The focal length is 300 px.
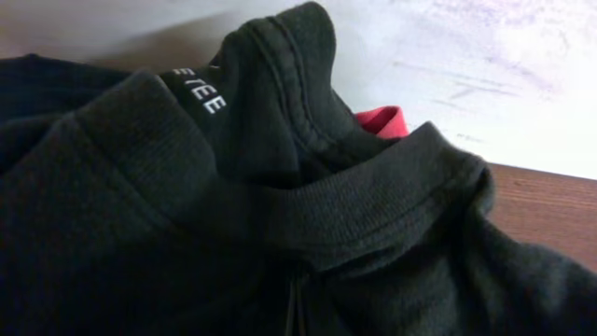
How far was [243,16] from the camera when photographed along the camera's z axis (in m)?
0.149

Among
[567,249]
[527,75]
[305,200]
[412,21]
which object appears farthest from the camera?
[567,249]

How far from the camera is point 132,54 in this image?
17.6 cm

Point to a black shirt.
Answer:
(187,215)

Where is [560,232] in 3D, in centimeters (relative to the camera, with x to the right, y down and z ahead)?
(20.4, 5.0, 23.3)

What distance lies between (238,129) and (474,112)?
0.536ft

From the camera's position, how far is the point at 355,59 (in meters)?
0.168

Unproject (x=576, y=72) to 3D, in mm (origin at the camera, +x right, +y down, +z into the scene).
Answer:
(152, -52, 163)

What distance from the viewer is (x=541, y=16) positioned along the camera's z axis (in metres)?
0.137

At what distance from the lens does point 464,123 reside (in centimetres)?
21.0

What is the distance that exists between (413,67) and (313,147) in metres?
0.092

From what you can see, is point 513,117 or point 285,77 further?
point 513,117

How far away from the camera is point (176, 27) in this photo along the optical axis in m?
0.159

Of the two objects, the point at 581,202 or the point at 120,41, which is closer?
the point at 120,41

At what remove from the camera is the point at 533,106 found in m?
0.189

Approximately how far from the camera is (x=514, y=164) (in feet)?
0.821

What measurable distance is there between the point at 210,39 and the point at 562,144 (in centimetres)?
25.4

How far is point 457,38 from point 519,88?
5.8cm
